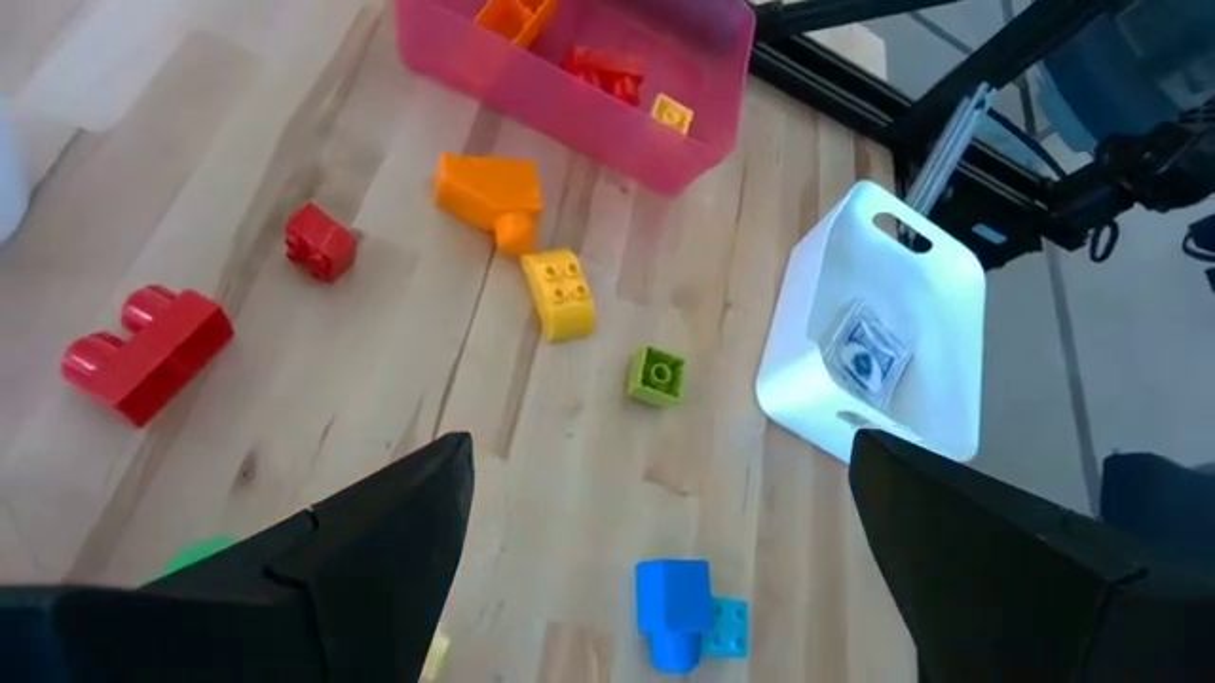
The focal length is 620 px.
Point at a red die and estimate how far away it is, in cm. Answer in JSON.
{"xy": [323, 243], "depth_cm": 33.2}
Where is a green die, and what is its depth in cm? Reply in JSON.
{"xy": [655, 369], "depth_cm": 40.5}
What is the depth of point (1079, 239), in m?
0.72
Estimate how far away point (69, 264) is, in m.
0.31
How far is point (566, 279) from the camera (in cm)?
40.1
